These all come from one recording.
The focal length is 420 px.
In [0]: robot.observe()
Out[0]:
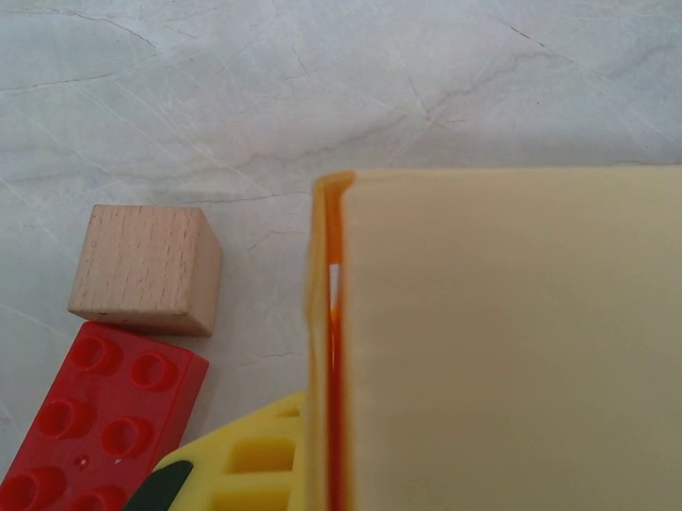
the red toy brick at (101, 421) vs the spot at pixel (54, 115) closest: the red toy brick at (101, 421)
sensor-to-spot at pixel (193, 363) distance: 11 centimeters
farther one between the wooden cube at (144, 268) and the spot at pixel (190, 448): the wooden cube at (144, 268)
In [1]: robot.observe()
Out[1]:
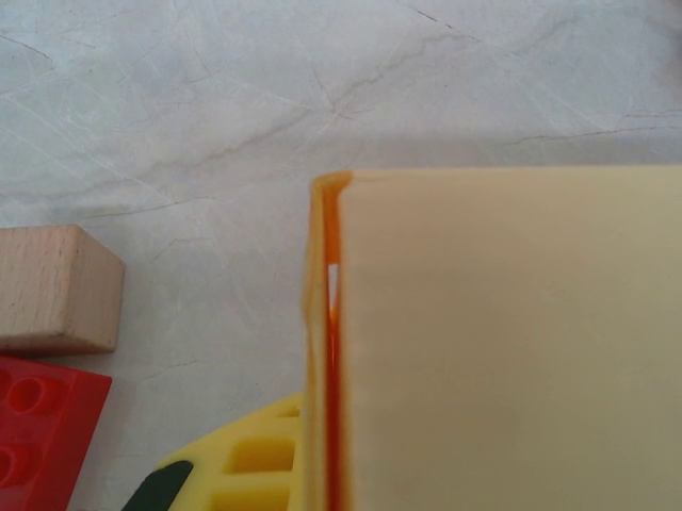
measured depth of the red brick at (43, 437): 10 centimeters
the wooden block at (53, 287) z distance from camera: 10 centimeters
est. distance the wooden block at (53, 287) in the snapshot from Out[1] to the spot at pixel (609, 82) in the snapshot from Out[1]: 21 centimeters
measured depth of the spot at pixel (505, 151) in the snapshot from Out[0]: 16 centimeters
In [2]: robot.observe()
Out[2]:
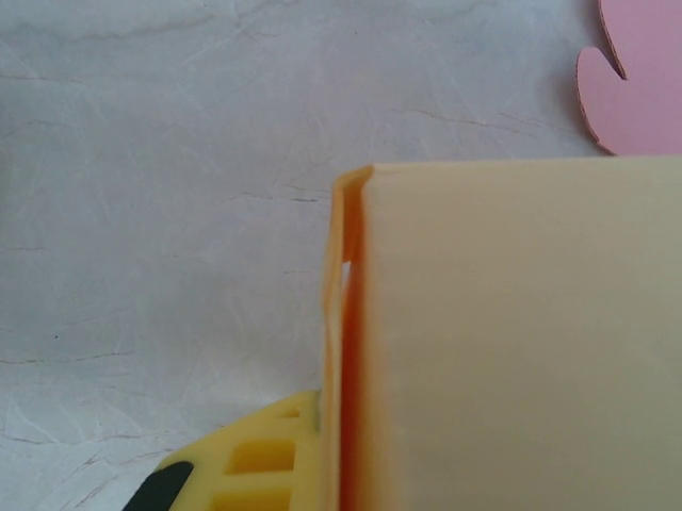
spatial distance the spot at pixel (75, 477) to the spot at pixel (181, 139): 11 centimeters
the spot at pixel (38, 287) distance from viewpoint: 13 centimeters
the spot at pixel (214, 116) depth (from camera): 15 centimeters
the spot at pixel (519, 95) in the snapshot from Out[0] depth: 17 centimeters
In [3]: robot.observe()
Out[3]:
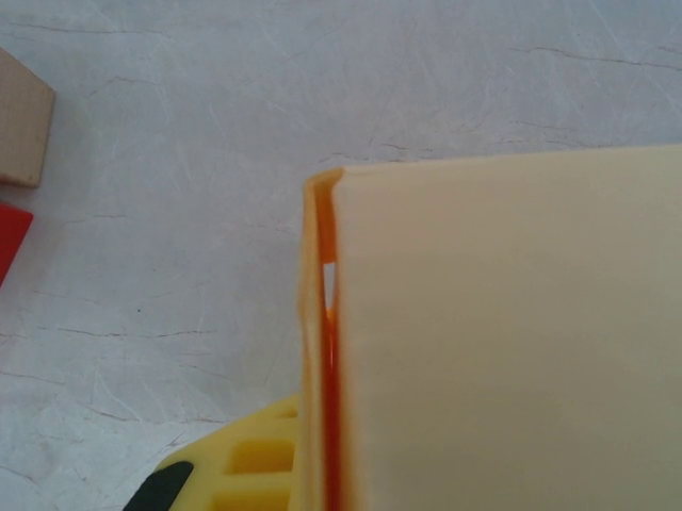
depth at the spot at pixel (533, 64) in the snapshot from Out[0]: 18 centimeters
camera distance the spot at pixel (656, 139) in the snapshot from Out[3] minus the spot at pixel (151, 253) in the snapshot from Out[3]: 2 centimeters
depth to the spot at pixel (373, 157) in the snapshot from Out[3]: 13 centimeters
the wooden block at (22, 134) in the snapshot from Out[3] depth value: 11 centimeters
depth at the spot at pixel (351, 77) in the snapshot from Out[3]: 13 centimeters
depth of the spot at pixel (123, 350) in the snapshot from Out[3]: 12 centimeters
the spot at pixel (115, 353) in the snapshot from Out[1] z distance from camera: 13 centimeters
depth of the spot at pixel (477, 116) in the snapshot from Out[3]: 14 centimeters
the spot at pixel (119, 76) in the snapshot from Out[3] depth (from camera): 12 centimeters
